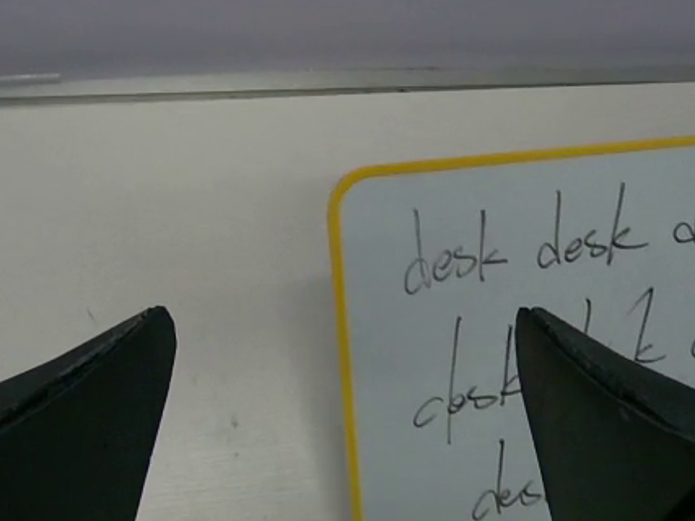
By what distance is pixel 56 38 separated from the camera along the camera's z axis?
528 millimetres

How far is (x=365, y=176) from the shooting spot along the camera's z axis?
35.1cm

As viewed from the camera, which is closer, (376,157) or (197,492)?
(197,492)

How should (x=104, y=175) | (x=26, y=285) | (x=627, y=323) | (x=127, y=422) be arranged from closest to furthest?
(x=127, y=422), (x=627, y=323), (x=26, y=285), (x=104, y=175)

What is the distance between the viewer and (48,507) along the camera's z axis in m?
0.095

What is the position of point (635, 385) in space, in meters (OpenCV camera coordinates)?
(0.044, 0.019, 0.096)

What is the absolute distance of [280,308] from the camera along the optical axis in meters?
0.508

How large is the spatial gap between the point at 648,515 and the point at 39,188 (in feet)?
1.710

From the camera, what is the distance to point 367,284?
1.199 ft

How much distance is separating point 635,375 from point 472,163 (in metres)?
0.277

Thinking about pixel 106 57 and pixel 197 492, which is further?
pixel 106 57

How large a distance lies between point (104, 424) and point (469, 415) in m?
0.321

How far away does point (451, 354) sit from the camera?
1.282ft

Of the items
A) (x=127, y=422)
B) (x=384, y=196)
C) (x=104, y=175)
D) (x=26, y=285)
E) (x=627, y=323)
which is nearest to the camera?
(x=127, y=422)

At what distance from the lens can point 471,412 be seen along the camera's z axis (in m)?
0.404

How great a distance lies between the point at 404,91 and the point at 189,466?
0.388m

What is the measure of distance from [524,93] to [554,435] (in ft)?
1.873

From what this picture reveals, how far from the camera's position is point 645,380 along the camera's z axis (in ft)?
0.320

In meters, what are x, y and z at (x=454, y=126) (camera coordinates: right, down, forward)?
(0.103, -0.128, 0.607)

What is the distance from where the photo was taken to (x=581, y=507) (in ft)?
0.352

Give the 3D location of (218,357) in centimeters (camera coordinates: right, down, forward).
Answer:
(-9.6, 7.2, 48.4)

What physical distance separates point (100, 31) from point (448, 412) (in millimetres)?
412

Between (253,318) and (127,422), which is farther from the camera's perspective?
(253,318)
